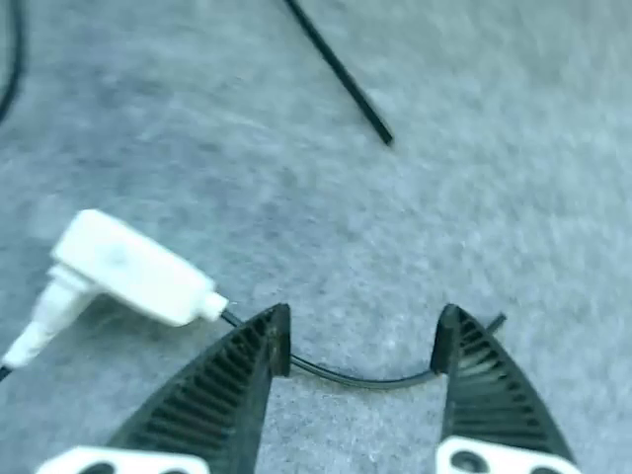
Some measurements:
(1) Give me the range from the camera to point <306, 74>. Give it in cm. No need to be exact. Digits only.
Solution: 19
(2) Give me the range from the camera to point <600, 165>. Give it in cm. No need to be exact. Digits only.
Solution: 19
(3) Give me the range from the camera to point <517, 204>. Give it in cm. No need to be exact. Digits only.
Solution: 19
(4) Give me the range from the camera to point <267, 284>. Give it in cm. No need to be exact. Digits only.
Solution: 18
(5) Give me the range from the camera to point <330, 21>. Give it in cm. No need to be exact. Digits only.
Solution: 19
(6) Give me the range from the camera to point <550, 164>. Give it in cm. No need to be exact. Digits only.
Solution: 19
